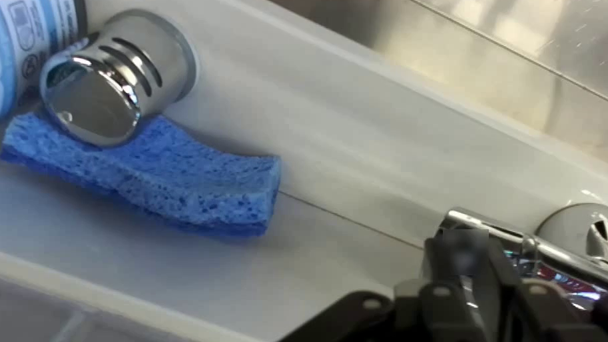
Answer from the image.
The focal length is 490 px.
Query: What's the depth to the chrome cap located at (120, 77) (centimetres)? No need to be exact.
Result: Approximately 20 centimetres
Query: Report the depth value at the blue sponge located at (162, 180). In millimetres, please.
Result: Approximately 220 millimetres
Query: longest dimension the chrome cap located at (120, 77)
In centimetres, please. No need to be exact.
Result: Approximately 7 centimetres
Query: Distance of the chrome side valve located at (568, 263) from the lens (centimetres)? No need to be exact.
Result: Approximately 22 centimetres
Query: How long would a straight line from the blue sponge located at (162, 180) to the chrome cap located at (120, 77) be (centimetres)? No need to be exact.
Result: Approximately 5 centimetres
